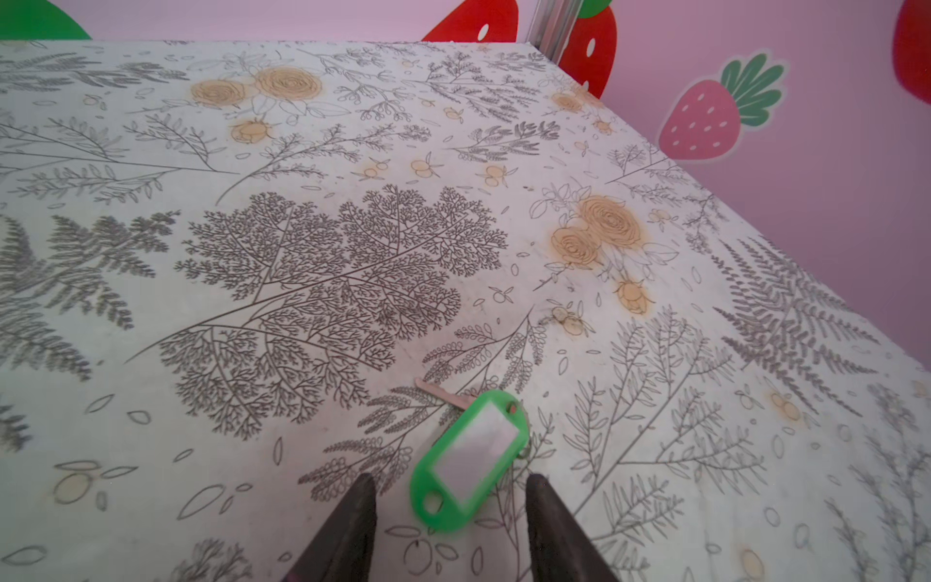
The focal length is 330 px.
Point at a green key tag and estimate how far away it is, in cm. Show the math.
Location: (471, 461)
Endpoints: (421, 520), (518, 400)
Size in the image = √((518 - 421)² + (520 - 400)²) = 154 px
True size ≈ 5.0 cm
Depth = focal length · true size / size in the image = 330 · 5.0 / 154 = 10.7 cm
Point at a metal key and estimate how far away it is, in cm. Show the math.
Location: (440, 393)
Endpoints: (415, 385), (471, 404)
Size in the image = √((471 - 415)² + (404 - 385)²) = 59 px
True size ≈ 2.2 cm
Depth = focal length · true size / size in the image = 330 · 2.2 / 59 = 12.3 cm
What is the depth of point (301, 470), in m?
0.101
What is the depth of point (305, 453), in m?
0.103
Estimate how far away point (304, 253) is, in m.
0.143
